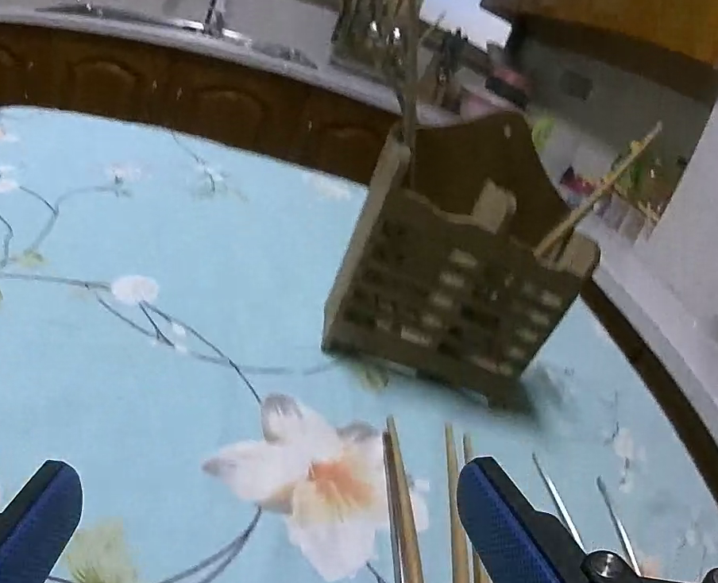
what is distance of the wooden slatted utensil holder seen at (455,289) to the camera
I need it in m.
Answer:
Depth: 0.301 m.
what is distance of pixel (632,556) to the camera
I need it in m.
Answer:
Depth: 0.271 m.
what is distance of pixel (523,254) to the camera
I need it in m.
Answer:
Depth: 0.287 m.
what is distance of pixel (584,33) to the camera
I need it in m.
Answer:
Depth: 1.247 m.
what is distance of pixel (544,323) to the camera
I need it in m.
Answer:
Depth: 0.315 m.
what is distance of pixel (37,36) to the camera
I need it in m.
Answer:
Depth: 0.943 m.
